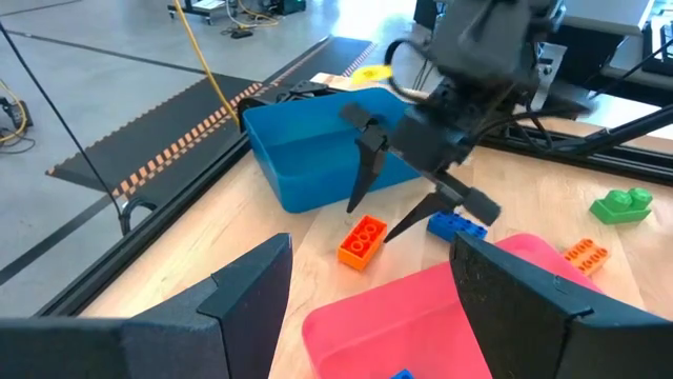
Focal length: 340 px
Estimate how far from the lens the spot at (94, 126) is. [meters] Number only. 2.15
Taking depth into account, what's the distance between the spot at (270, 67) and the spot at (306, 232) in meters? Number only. 2.88
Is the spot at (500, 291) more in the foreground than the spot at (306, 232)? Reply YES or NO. YES
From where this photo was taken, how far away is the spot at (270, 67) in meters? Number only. 3.00
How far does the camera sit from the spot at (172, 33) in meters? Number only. 3.59
